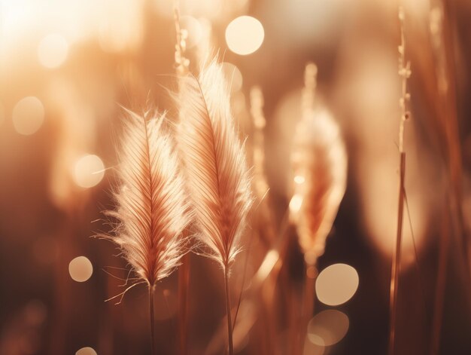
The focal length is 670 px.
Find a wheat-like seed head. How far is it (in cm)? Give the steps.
Location: (214, 162)
Endpoints: (202, 70), (227, 267)
Apparent size = √((227 - 202)² + (267 - 70)²) = 199 px
Real size ≈ 5.5 cm
Depth = focal length · real size / apparent size = 670 · 5.5 / 199 = 18.5 cm
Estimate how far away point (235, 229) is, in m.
0.18
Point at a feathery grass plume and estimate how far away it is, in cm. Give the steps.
Location: (317, 174)
Endpoints: (314, 263), (315, 67)
Apparent size = √((315 - 314)² + (263 - 67)²) = 196 px
Real size ≈ 7.4 cm
Depth = focal length · real size / apparent size = 670 · 7.4 / 196 = 25.3 cm
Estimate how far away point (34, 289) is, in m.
0.36
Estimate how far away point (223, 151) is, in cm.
18.3
